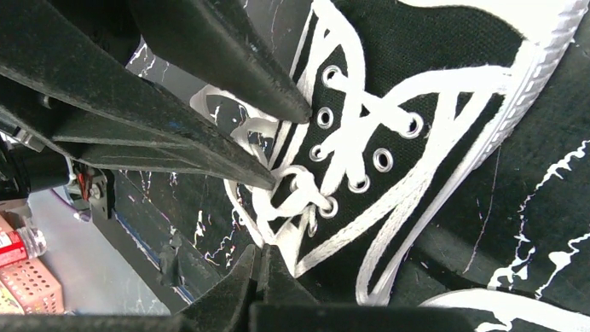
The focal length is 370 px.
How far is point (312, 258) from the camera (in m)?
0.151
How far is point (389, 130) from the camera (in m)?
0.127
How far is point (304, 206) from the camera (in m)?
0.147
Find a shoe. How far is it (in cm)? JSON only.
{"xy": [422, 72], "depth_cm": 12.3}
